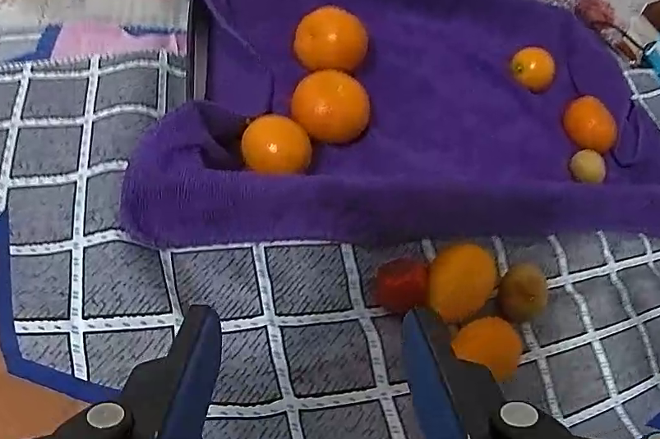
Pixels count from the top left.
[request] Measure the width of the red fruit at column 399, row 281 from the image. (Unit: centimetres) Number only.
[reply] 2.4
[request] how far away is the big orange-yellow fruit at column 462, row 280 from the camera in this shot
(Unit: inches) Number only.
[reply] 8.4
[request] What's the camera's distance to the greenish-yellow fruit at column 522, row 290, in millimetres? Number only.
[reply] 224
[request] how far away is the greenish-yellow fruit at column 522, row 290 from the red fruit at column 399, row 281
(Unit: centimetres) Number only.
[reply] 6.3
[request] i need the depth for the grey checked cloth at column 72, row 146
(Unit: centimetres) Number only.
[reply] 23.5
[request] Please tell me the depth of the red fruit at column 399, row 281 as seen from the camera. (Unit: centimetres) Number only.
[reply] 21.5
